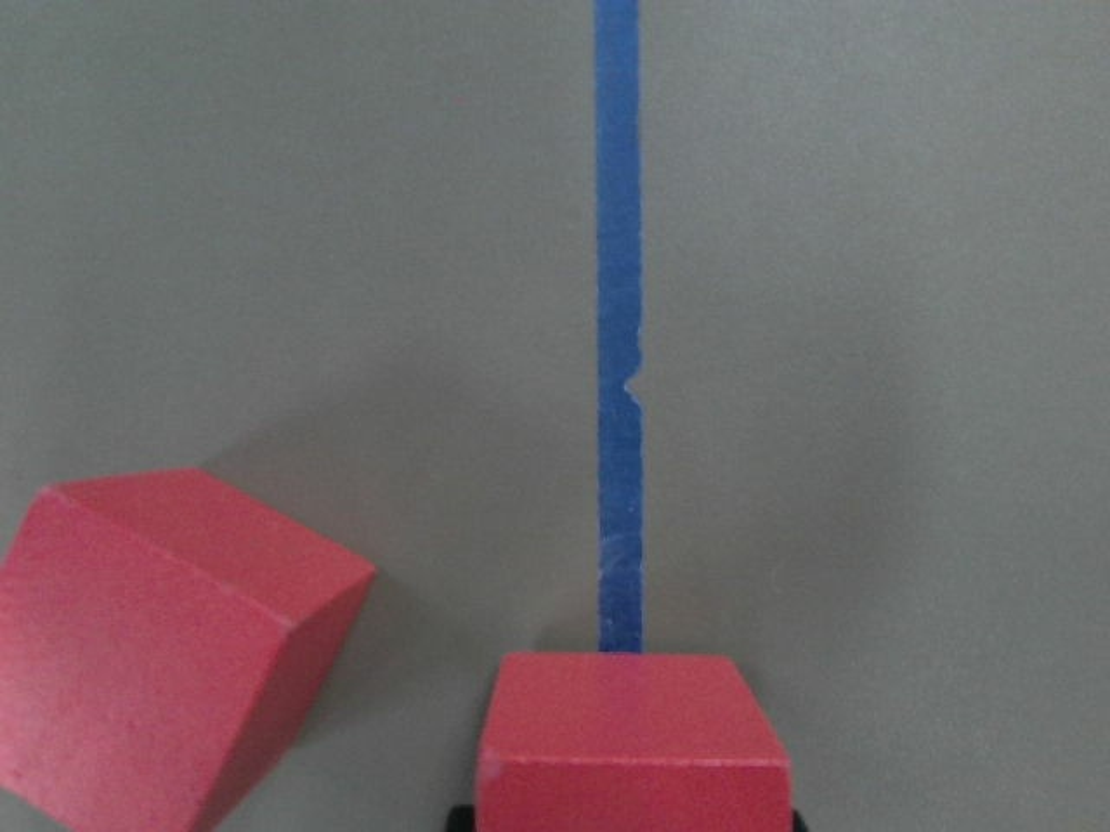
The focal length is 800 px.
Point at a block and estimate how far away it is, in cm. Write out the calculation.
Position in the image: (599, 741)
Edge pixels: (481, 742), (779, 742)
Size in pixels = 779 - 481 = 298 px
Physical size ≈ 4.7 cm
Depth = focal length · physical size / size in pixels = 800 · 4.7 / 298 = 12.6 cm
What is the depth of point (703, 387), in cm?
17.8
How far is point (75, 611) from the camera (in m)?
0.132
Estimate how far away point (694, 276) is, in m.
0.178
